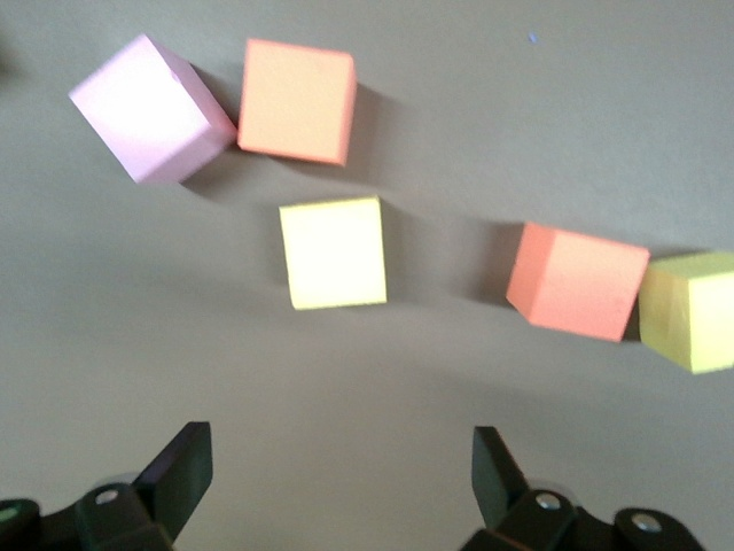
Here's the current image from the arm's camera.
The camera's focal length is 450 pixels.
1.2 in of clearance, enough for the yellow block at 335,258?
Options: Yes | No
No

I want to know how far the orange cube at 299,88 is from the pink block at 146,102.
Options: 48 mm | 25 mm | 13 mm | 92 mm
92 mm

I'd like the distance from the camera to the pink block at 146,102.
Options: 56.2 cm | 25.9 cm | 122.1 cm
25.9 cm

